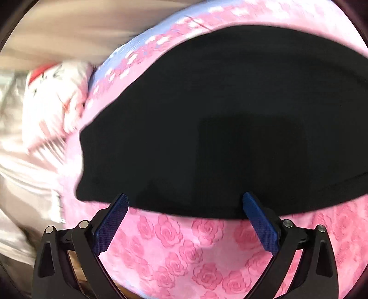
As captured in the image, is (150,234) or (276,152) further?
(150,234)

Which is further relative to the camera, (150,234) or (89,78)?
(89,78)

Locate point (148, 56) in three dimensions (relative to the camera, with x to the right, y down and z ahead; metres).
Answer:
(-0.087, -0.235, 0.276)

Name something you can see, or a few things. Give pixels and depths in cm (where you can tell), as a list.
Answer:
- black pants (229, 119): 13.5 cm
- pink rose blanket (175, 248): 14.3 cm
- pillow (50, 103)

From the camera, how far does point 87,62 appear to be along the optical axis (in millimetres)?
413

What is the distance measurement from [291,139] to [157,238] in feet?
0.615

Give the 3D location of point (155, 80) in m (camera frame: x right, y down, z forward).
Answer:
(-0.045, -0.113, 0.193)

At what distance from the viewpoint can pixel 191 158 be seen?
0.147m

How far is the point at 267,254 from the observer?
9.5 centimetres

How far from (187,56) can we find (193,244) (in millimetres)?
239

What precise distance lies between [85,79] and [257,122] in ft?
2.117

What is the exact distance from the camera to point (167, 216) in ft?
0.516

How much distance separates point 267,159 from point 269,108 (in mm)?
50

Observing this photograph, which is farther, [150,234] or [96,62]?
[96,62]

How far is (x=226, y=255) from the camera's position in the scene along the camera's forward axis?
11.4 cm

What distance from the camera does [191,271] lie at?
0.126 meters

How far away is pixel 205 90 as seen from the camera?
0.152 metres

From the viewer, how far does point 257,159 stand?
11.7cm
